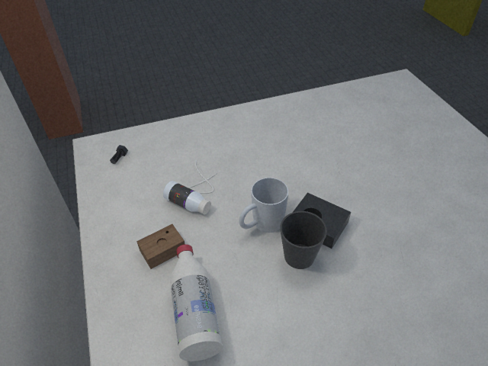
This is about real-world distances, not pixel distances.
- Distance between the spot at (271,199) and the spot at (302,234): 10.6 centimeters
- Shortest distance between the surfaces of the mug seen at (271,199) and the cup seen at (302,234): 2.7 centimeters
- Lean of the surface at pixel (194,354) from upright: 0 deg
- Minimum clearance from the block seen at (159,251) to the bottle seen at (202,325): 1.4 centimeters
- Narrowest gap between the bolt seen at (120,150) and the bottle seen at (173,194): 17.3 centimeters
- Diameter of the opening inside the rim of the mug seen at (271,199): 6.8 centimeters
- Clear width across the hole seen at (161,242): 1.9 centimeters
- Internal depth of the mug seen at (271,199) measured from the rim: 8.9 centimeters
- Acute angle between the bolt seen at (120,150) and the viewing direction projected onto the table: 20 deg
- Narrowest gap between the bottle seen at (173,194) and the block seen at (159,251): 5.5 centimeters
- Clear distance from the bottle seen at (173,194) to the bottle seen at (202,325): 9.8 centimeters
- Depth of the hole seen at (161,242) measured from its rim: 0.5 centimeters
